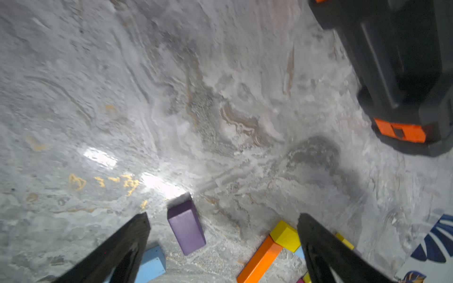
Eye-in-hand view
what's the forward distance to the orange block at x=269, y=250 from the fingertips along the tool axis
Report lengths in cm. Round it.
8 centimeters

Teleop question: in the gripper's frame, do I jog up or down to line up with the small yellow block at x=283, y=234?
down

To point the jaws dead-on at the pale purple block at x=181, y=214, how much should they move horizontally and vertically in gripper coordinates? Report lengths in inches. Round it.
left by 2 inches and down by 3 inches

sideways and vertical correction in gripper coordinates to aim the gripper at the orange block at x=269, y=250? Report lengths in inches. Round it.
right by 3 inches and down by 7 inches

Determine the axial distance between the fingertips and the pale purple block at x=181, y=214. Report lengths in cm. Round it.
6 centimeters

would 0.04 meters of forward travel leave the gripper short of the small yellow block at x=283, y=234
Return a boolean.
true

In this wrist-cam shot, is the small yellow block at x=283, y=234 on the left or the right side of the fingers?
right

